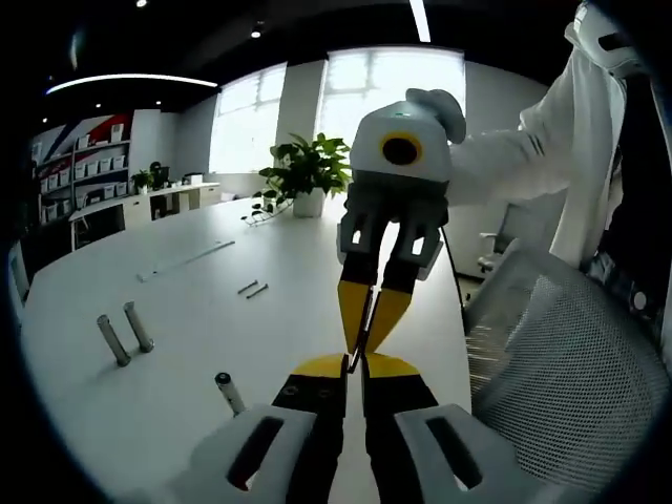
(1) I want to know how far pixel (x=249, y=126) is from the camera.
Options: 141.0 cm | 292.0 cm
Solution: 292.0 cm
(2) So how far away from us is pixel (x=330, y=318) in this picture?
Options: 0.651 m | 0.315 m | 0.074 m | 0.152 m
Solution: 0.315 m
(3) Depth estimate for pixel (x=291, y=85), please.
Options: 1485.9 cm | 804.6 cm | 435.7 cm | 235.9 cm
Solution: 235.9 cm
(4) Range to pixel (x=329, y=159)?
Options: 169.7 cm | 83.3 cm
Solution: 83.3 cm
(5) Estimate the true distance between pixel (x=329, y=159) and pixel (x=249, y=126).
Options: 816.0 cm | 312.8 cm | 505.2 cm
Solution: 312.8 cm
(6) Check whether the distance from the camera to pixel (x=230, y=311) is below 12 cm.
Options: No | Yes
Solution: No
